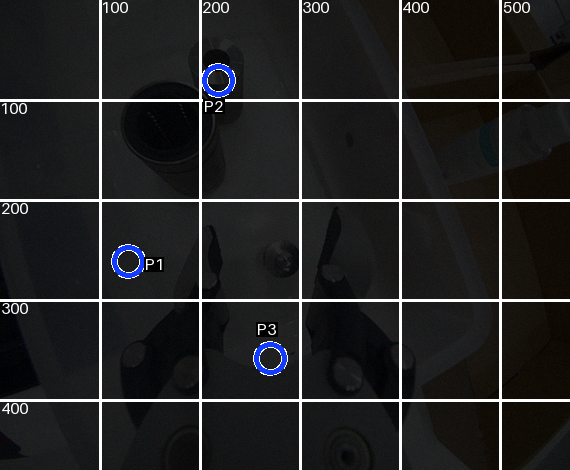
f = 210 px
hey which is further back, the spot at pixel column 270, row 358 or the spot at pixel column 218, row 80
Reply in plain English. The spot at pixel column 270, row 358 is deeper.
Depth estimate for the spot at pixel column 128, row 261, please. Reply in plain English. Close to 17.2 centimeters.
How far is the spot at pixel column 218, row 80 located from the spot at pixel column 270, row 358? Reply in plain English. 21.9 centimeters or so.
